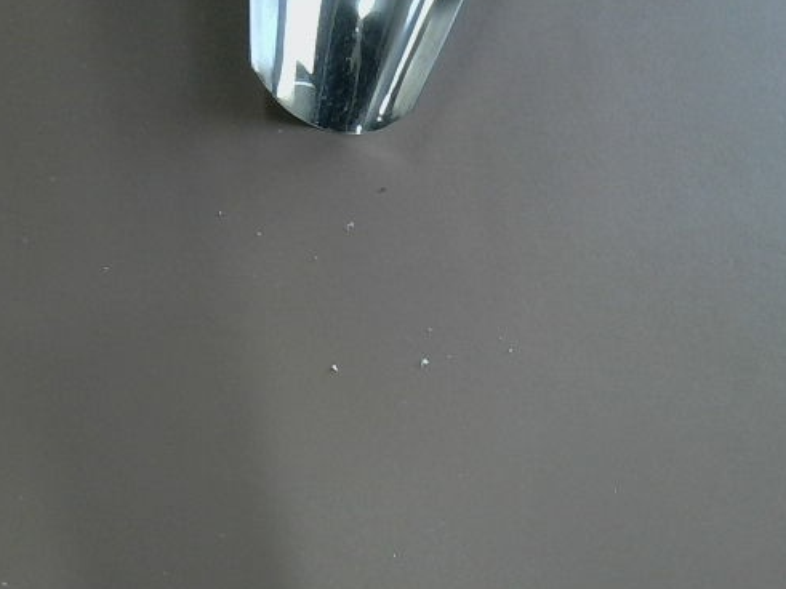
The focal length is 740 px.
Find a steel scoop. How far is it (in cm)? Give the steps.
Location: (352, 5)
Edge pixels: (250, 32), (447, 32)
Size in pixels = 447 - 250 = 197 px
Actual size: about 7.9 cm
Distance = focal length * actual size / size in pixels = 740 * 7.9 / 197 = 29.7 cm
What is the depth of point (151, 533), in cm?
32.5
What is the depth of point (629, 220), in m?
0.326
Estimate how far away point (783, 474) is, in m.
0.334
